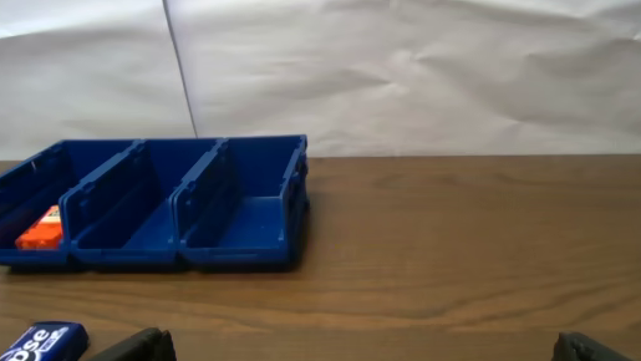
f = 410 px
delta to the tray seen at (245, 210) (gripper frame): 0.153 m to the left; 0.161 m down; 0.352 m forward
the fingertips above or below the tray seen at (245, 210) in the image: below
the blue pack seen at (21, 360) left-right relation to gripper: left
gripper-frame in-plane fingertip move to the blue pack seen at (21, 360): 0.237 m to the left; 0.147 m down
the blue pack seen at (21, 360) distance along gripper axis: 0.115 m
